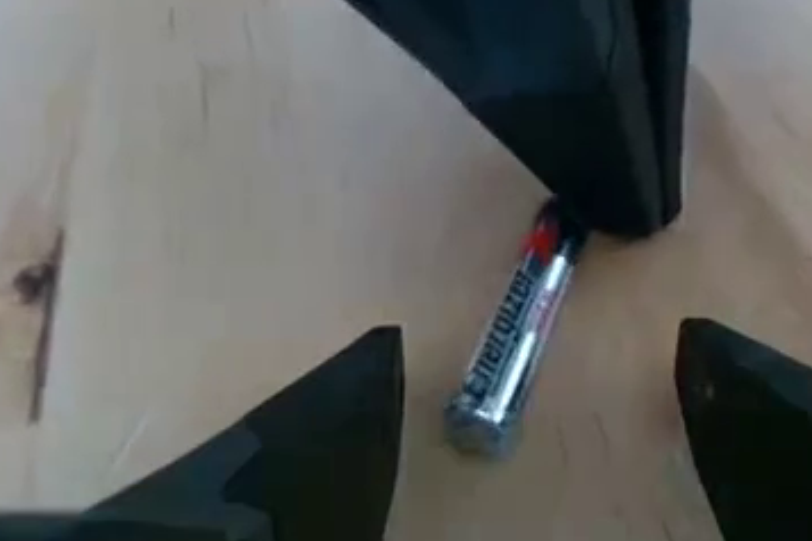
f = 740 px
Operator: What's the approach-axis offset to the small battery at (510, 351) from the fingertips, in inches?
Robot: 0.3
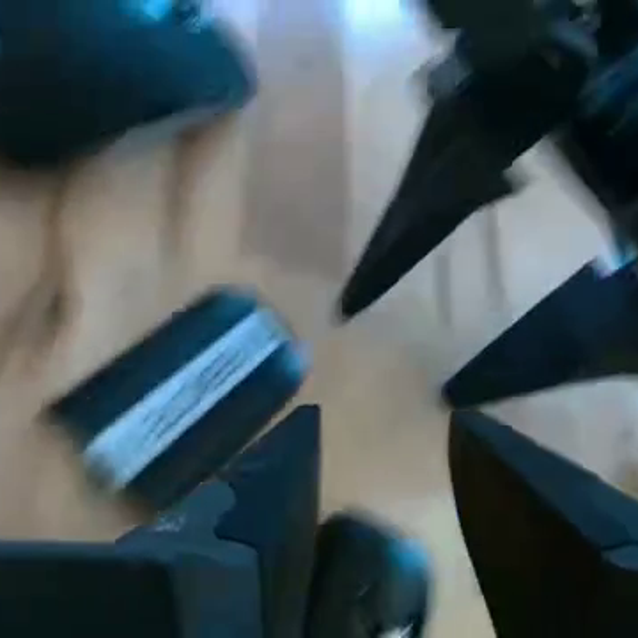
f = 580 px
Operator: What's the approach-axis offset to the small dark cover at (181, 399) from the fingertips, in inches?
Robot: 1.4
